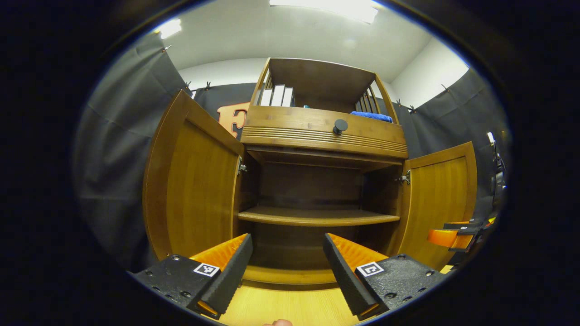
- The blue towel at (373,116) — depth? [cm] Leave out the unit.
= 44.0
- The drawer knob at (339,126) — depth? [cm] Leave out the unit.
= 37.3
- The shoe cabinet at (317,131) — depth? [cm] Leave out the unit.
= 40.5
- The spot at (339,114) — depth? [cm] Leave out the unit.
= 41.6
